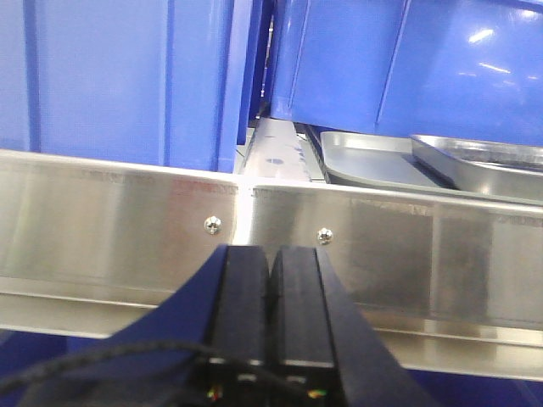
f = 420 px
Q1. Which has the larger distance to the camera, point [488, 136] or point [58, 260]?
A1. point [488, 136]

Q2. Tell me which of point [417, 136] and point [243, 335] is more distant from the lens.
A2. point [417, 136]

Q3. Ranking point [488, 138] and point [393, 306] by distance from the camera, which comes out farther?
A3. point [488, 138]

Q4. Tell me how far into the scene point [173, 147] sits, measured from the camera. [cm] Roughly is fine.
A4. 25 cm

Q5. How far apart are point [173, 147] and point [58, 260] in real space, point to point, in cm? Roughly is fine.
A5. 9 cm

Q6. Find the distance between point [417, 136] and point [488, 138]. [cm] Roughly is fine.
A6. 14 cm

